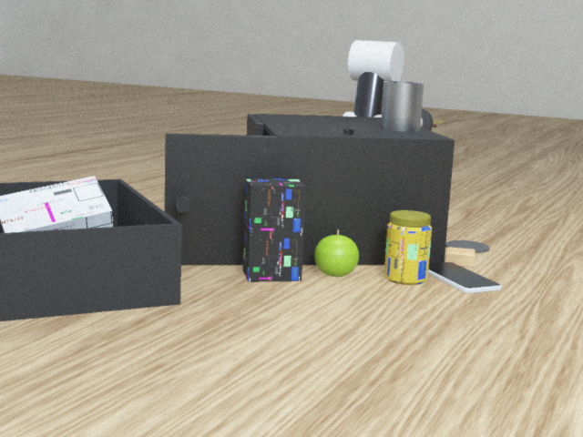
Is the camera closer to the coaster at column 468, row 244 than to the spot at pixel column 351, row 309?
No.
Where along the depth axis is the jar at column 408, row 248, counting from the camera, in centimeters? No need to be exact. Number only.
134
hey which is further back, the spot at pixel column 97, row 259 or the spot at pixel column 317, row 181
spot at pixel column 317, row 181
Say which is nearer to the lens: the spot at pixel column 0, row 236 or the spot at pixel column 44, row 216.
spot at pixel column 0, row 236
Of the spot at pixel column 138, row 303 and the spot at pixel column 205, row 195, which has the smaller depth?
spot at pixel column 138, row 303
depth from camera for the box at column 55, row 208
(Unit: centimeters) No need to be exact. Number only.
132
